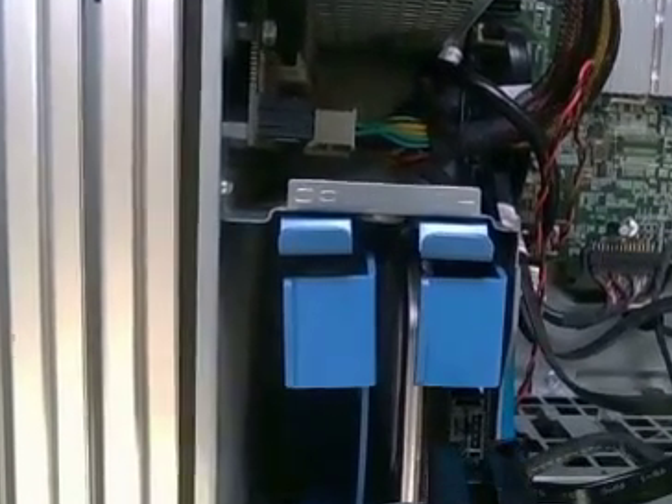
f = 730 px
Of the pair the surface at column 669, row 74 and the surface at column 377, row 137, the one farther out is the surface at column 669, row 74.
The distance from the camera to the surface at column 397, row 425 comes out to 7.2 inches.
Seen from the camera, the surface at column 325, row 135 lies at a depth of 8.4 inches.
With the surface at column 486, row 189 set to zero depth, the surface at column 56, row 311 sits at 3.0 inches.
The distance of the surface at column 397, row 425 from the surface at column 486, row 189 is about 3.9 inches.
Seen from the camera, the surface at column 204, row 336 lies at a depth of 6.1 inches.
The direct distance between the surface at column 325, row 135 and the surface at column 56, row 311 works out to 6.7 inches.
